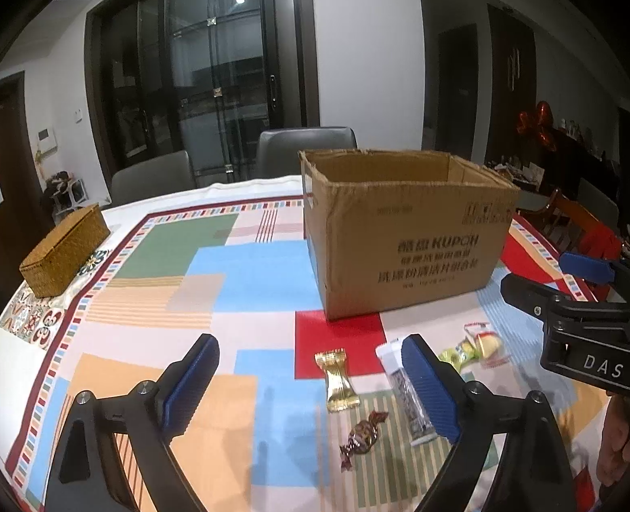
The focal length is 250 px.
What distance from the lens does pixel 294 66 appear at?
1088 mm

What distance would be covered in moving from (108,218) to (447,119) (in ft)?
11.771

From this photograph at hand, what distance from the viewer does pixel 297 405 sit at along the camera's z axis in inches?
7.54

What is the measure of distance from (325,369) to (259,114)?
1459 mm

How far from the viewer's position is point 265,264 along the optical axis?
1.169ft

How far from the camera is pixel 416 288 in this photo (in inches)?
10.15

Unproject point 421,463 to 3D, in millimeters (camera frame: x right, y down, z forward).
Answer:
(89, 168, 136)

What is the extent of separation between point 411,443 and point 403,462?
0.018 meters

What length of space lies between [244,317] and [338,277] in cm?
12.5

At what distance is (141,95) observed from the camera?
109.6 centimetres

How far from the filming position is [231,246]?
402 millimetres

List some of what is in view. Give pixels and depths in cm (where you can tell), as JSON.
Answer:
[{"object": "yellow pastry", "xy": [487, 343], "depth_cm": 21.3}, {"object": "open cardboard box", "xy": [402, 236], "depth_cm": 21.3}, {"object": "gold candy", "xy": [338, 380], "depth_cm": 20.3}, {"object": "long dark bar", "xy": [406, 398], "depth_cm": 17.8}, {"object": "brown twisted candy", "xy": [364, 436], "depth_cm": 15.2}, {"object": "woven wicker box", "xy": [65, 252]}]

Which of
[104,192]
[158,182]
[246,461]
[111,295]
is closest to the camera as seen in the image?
[246,461]

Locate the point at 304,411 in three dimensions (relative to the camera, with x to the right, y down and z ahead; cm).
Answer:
(-0.9, 13.5, 18.7)

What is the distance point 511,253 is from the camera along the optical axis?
36.0cm

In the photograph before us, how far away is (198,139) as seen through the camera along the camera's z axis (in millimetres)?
1339

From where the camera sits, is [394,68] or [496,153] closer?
[394,68]

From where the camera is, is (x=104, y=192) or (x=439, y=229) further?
(x=104, y=192)
